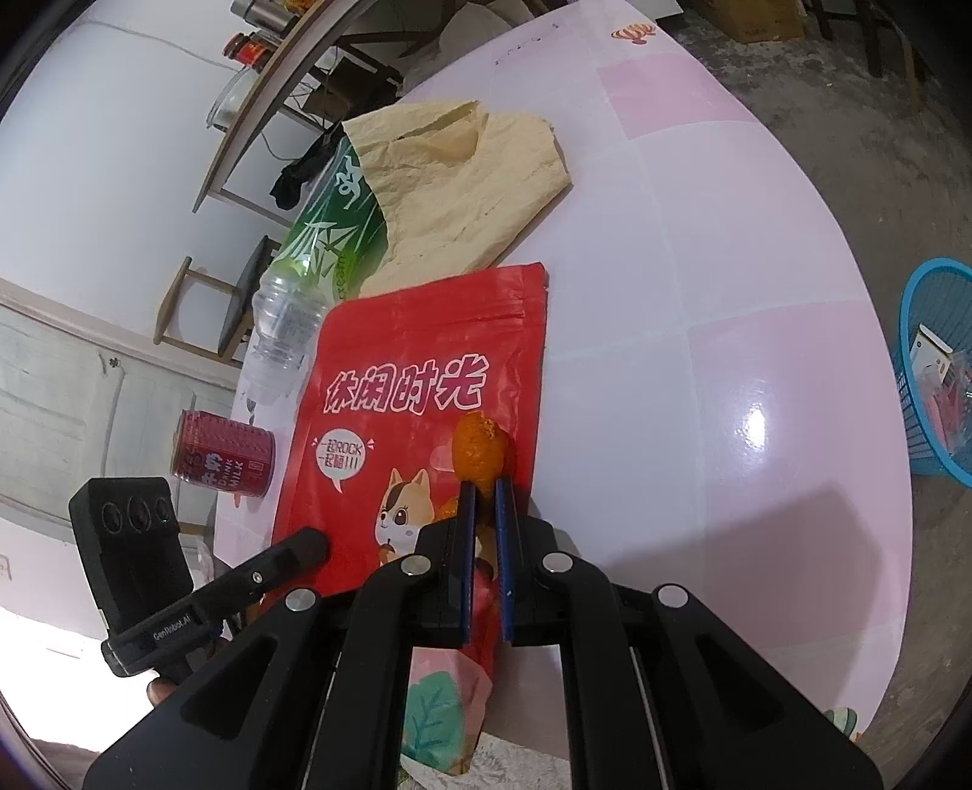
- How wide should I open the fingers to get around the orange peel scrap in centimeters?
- ~2.2 centimeters
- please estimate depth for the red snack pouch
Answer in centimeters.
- ~15.9 centimeters
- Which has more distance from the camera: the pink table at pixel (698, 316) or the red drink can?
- the red drink can
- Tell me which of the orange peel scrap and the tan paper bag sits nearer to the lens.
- the orange peel scrap
